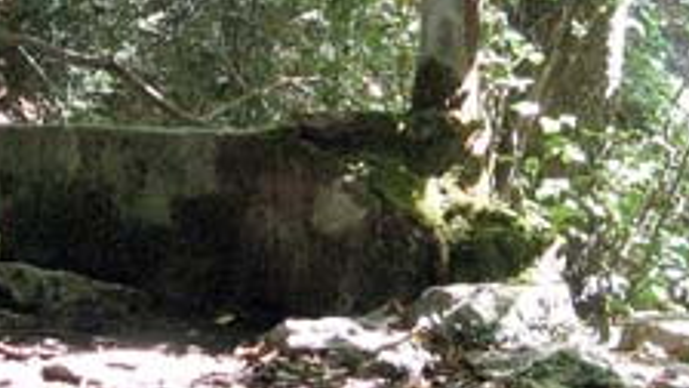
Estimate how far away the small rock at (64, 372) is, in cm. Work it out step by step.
Edges: (40, 371), (82, 377)
Real span ≈ 13.8 cm
Span in pixels = √((82 - 40)² + (377 - 371)²) = 42 px
Focal length ≈ 1630 px
Depth = focal length · real span / span in pixels = 1630 · 13.8 / 42 = 535.6 cm
